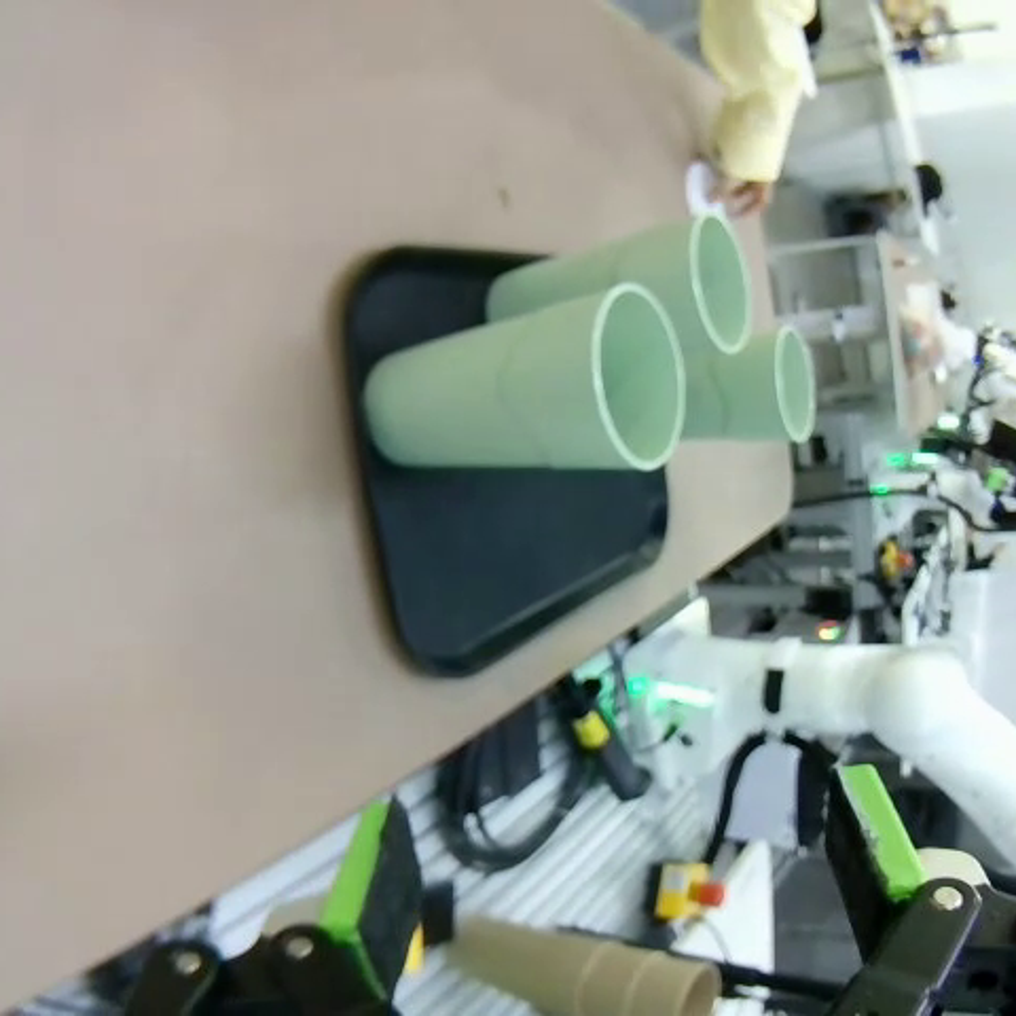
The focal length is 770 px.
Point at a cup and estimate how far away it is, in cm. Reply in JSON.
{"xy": [568, 386], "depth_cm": 32.7}
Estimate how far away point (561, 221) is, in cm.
58.3
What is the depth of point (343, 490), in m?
0.405
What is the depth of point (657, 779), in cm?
96.6
